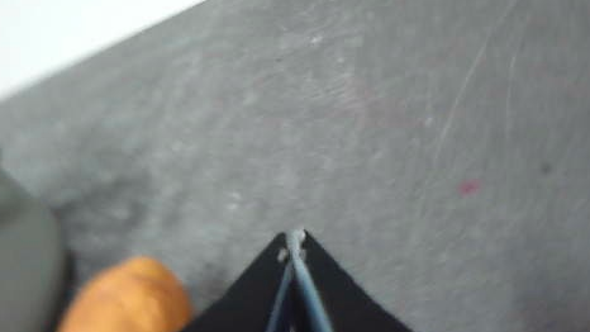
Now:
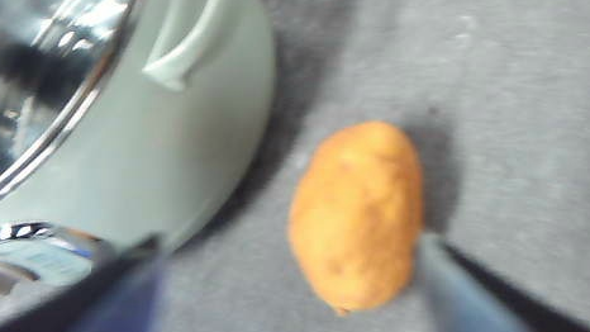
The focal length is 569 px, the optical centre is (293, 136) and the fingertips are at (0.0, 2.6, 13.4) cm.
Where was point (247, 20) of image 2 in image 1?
[28, 219]
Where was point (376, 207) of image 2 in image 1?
[129, 317]
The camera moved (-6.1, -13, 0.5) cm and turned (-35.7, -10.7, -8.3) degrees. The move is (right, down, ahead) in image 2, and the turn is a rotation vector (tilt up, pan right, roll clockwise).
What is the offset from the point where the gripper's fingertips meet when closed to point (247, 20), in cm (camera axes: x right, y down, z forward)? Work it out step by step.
In image 1: (28, 219)
Lens distortion: small
Without the rotation = (28, 219) rotated by (35.7, 10.7, 8.3) degrees = (143, -188)
Shift in y = -188 - 20 = -208 px
Pixels from centre = -188 - 136 = -324 px
Depth = (focal length * move down - pixels from centre * move ahead) / shift = (569 * (-13) - (-324) * 0.5) / (-208) = (-7397 - (-162)) / (-208) = -7235 / (-208) = 34.8 cm
Right of the camera = (x - centre x) * depth / focal length = (247 - 293) * 34.8 / 569 = -2.8 cm
Down from the camera = (y - centre y) * depth / focal length = (20 - 136) * 34.8 / 569 = -7.1 cm
From the fingertips = (right, down, depth) - fingertips = (-2.8, -7.1, 34.8) - (0.0, 2.6, 13.4) = (-2.8, -9.7, 21.4) cm
Between the fingers? no
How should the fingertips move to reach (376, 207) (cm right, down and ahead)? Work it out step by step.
In image 1: (129, 317)
Lens distortion: small
Without the rotation = (129, 317) rotated by (35.7, 10.7, 8.3) degrees = (244, -67)
Shift in y = -67 - 207 = -274 px
Pixels from centre = -67 - 136 = -203 px
Depth = (focal length * move down - pixels from centre * move ahead) / shift = (569 * (-13) - (-203) * 0.5) / (-274) = (-7397 - (-101.5)) / (-274) = -7295.5 / (-274) = 26.6 cm
Right of the camera = (x - centre x) * depth / focal length = (376 - 293) * 26.6 / 569 = 3.9 cm
Down from the camera = (y - centre y) * depth / focal length = (207 - 136) * 26.6 / 569 = 3.3 cm
From the fingertips = (right, down, depth) - fingertips = (3.9, 3.3, 26.6) - (0.0, 2.6, 13.4) = (3.9, 0.7, 13.2) cm
Between the fingers? no
